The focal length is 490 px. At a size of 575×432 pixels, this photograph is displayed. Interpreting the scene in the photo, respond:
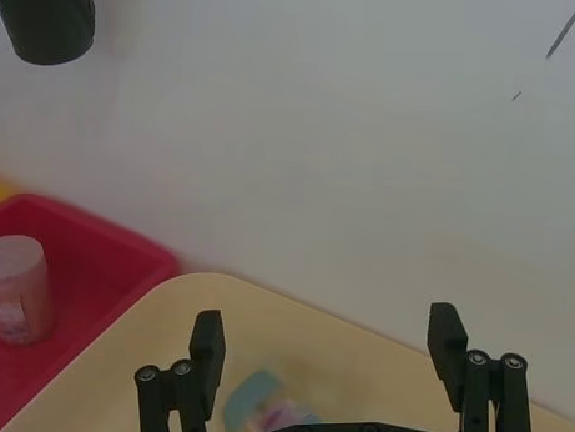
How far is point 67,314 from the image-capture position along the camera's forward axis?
435mm

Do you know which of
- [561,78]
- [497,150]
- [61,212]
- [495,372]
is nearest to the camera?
[495,372]

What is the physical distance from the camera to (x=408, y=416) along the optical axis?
0.375m

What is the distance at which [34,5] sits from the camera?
27.9 centimetres

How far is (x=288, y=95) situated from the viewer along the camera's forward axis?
31.0 cm

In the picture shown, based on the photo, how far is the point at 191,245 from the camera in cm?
42.3

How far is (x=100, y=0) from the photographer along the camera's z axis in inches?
13.39

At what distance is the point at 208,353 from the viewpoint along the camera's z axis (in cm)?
15.6

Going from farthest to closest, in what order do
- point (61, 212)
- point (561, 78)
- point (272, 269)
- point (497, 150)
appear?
1. point (61, 212)
2. point (272, 269)
3. point (497, 150)
4. point (561, 78)

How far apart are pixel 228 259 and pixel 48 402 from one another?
6.47 inches

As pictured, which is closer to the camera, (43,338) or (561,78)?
(561,78)

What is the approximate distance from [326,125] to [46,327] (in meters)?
0.290

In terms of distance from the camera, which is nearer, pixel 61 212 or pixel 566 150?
pixel 566 150

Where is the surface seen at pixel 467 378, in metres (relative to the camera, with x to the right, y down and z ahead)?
(0.053, 0.048, 0.143)

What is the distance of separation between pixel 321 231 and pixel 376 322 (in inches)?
3.28

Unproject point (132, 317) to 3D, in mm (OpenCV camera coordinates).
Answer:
(-114, 75, 368)

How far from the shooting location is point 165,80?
0.349 metres

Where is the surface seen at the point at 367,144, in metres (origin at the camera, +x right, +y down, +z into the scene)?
(0.049, -0.044, 0.302)

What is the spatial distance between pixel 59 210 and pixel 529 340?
39.8 cm

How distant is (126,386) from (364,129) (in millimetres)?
265

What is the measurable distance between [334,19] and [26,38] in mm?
182

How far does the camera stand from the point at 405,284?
340 mm
